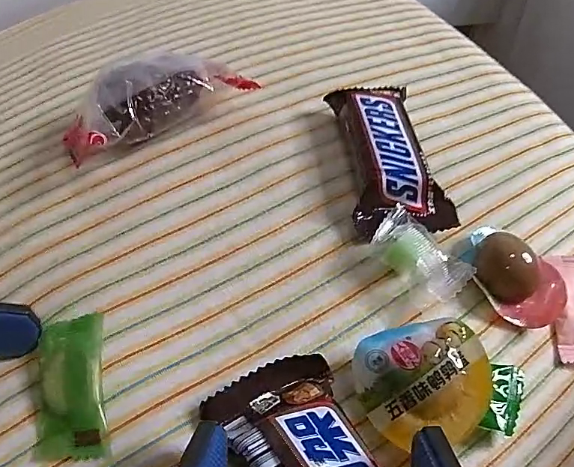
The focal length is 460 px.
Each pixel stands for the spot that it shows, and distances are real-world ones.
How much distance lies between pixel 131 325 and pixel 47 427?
4.4 centimetres

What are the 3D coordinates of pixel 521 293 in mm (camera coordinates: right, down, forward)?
(87, 20, 155)

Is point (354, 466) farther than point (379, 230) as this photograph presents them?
No

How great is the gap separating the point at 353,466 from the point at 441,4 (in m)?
0.550

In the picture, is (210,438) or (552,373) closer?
(210,438)

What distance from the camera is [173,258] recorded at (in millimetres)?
162

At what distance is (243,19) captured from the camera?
25.6 cm

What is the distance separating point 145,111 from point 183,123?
0.028 meters

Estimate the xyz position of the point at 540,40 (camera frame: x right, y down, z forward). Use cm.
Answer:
(31.7, -26.6, 49.8)

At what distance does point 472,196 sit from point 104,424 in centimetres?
16.9

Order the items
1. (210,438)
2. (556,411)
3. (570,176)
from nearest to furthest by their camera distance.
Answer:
1. (210,438)
2. (556,411)
3. (570,176)

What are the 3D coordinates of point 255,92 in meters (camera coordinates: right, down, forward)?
(-0.016, -0.068, 0.216)

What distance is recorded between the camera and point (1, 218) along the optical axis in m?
0.165

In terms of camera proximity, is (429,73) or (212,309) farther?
(429,73)

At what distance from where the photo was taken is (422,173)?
17.1cm

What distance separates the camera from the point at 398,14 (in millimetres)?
274

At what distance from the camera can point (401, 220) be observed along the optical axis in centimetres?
16.4

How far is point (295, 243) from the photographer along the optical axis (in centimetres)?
17.0

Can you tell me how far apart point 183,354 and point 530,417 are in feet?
0.398

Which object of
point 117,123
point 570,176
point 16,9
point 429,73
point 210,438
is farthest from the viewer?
point 16,9

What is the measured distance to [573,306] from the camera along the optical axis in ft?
0.515

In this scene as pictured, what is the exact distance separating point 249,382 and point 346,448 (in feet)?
0.115

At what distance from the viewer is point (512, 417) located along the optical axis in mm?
130
